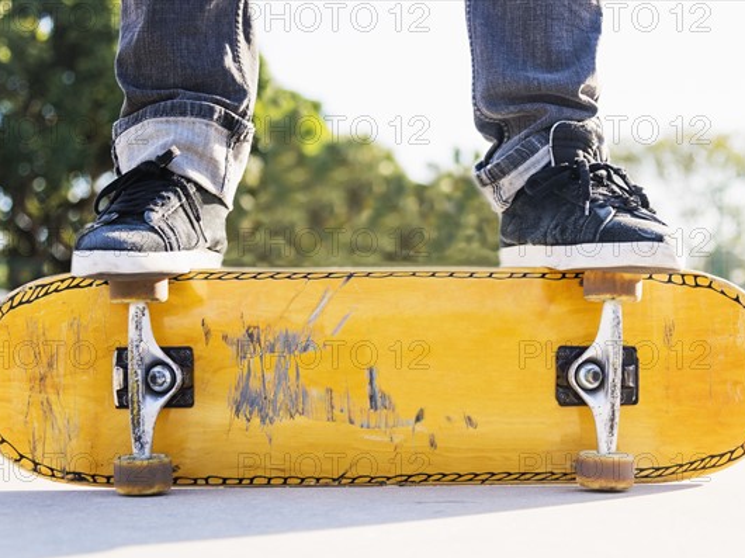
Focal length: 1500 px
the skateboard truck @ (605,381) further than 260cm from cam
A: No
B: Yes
A
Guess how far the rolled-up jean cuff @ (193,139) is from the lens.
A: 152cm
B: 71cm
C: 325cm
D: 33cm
A
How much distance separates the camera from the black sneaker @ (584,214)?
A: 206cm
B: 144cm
B
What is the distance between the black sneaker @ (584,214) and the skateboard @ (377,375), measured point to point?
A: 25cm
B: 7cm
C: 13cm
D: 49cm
A
